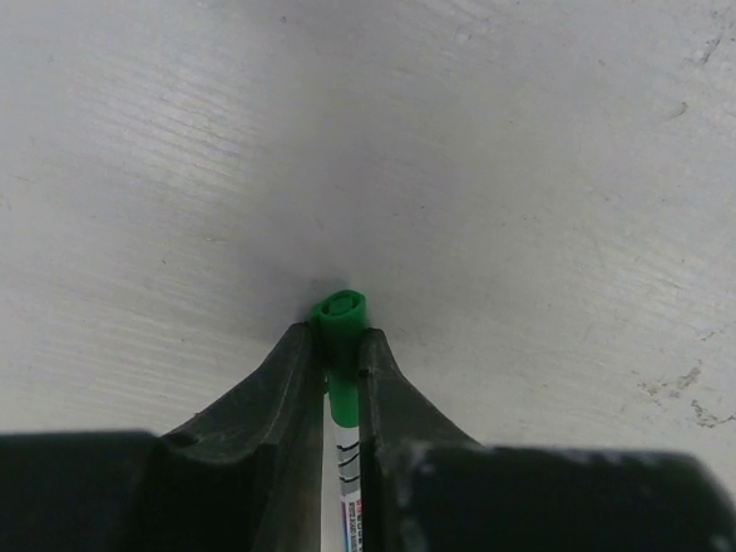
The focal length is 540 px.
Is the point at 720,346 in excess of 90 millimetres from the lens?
yep
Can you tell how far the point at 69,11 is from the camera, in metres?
0.105 metres
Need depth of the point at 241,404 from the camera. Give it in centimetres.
8.9 centimetres
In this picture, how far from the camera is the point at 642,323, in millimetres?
153 millimetres
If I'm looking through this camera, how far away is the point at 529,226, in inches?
5.3 inches
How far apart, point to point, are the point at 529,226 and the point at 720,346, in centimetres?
7.6 centimetres
